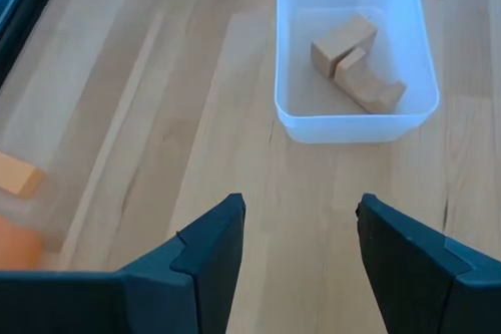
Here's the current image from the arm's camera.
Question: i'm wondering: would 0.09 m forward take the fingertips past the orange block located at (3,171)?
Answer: No

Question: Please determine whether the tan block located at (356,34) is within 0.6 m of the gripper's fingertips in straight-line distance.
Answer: Yes

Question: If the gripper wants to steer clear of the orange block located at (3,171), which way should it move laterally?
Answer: Right

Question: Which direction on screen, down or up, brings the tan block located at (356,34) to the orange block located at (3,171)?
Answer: Down

